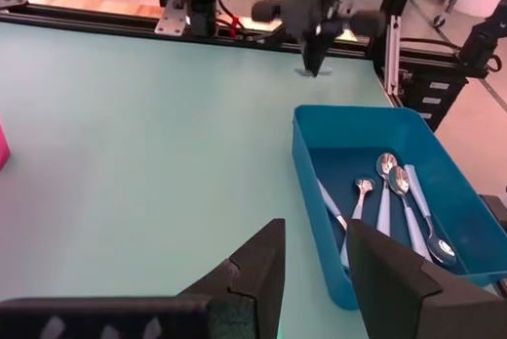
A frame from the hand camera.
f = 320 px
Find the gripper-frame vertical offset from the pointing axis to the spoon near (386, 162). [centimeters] 8.2 cm down
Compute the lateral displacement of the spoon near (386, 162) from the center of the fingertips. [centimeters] 13.1 cm right
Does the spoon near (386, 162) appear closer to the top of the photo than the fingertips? yes
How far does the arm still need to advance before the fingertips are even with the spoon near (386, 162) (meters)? 0.343 m
